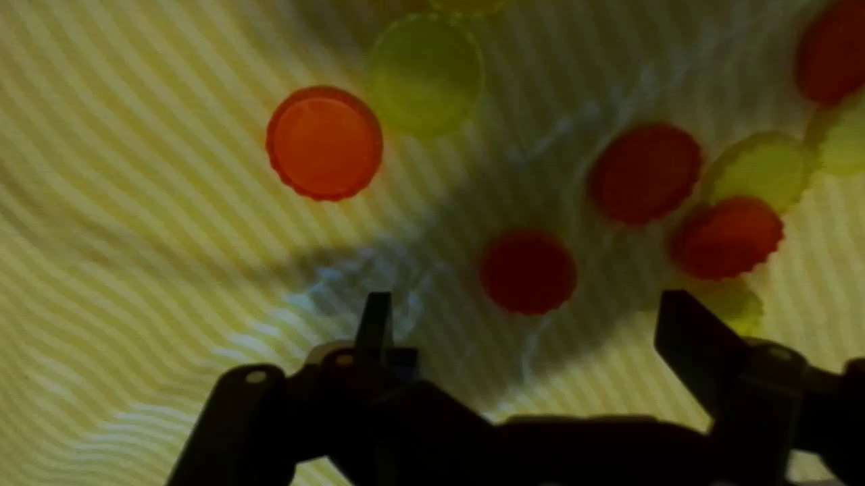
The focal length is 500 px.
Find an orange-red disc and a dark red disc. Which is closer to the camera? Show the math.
Orange-red disc: at (324, 143), depth ~ 14.0 cm
Dark red disc: at (529, 272), depth ~ 16.5 cm
Compare the depths: 14.0 < 16.5
Closer: orange-red disc
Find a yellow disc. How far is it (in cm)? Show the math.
Pixel: (425, 76)
Endpoints: (369, 73), (481, 79)
Span in pixels = sqrt((481 - 369)**2 + (79 - 73)**2) = 112 px
Physical span ~ 3.0 cm
Distance = focal length * physical span / span in pixels = 500 * 3.0 / 112 = 13.4 cm
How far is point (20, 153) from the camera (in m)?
0.140
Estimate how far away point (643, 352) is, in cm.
18.2
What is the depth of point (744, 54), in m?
0.132
